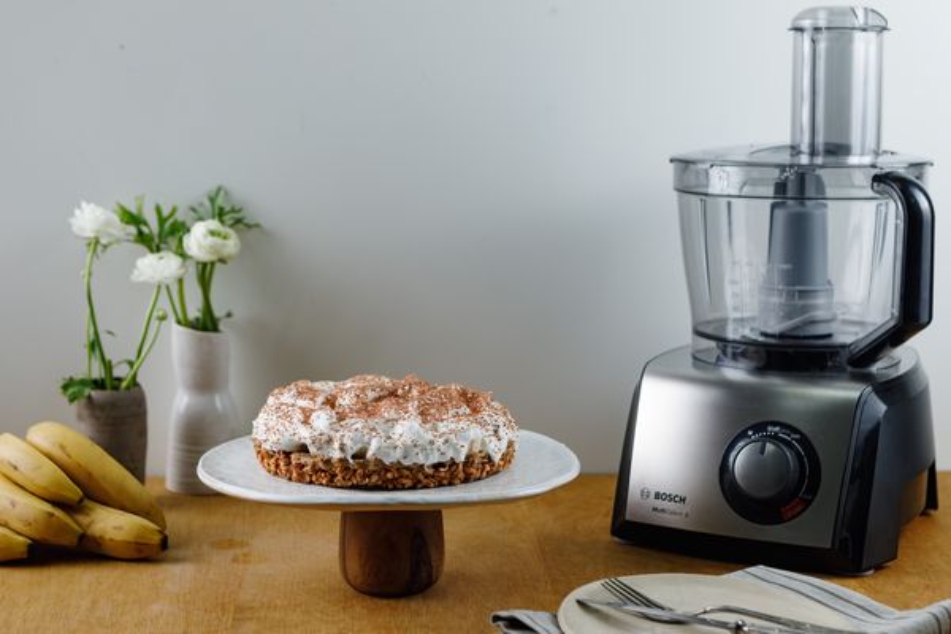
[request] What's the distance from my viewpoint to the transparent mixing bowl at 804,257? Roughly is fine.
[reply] Relative to the camera, the transparent mixing bowl at 804,257 sits at a depth of 177 cm.
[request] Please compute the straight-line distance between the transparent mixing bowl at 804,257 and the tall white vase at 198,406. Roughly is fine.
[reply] Measured in 3D, the distance from the transparent mixing bowl at 804,257 to the tall white vase at 198,406 is 54 cm.
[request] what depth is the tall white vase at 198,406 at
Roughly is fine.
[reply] From the look of it, the tall white vase at 198,406 is 193 cm from the camera.
